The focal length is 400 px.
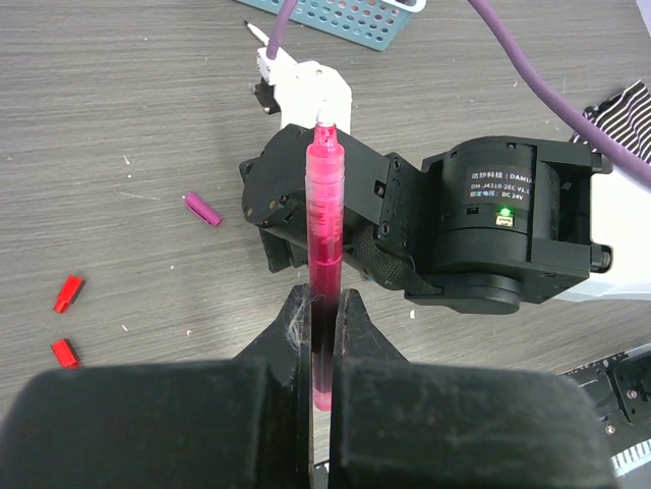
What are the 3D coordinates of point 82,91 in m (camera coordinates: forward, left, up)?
(0.402, 0.248, 0.158)

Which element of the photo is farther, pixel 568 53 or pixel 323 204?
pixel 568 53

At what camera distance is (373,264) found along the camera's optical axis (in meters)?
0.221

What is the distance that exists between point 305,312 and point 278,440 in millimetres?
64

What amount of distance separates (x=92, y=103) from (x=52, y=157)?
0.068 meters

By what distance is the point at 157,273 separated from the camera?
0.384 m

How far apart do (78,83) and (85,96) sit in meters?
0.016

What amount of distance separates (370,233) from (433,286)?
0.134 ft

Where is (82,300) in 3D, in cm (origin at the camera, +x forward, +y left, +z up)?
(36.1, 22.2, -4.9)

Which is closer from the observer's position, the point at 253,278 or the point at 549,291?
the point at 549,291

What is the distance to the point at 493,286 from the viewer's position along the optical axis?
18.0 centimetres

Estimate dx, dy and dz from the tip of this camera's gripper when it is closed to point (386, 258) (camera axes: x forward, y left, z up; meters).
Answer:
(0.065, -0.034, 0.011)

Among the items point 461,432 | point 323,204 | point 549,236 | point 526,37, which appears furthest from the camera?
point 526,37

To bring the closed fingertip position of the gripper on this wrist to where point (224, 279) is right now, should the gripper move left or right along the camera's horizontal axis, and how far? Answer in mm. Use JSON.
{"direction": "left", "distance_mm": 100}

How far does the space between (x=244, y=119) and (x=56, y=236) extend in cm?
22.1

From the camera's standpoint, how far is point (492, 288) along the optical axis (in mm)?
180

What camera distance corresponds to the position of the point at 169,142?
415 mm

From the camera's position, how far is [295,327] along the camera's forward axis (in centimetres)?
10.1

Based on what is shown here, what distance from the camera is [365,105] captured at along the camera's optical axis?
0.492m

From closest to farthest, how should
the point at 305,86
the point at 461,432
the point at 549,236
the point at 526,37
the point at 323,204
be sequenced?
the point at 461,432 → the point at 323,204 → the point at 549,236 → the point at 305,86 → the point at 526,37

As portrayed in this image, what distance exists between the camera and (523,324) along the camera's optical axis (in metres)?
0.485

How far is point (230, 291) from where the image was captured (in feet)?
1.308

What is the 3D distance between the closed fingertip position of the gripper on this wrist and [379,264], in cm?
7.7

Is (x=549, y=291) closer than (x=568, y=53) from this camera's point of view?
Yes

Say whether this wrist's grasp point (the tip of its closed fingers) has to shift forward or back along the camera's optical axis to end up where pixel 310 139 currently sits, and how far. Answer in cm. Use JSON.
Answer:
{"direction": "forward", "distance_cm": 3.9}

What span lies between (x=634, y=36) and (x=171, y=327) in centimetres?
85.5

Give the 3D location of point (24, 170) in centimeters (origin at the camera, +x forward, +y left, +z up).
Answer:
(37.2, 28.4, 7.2)
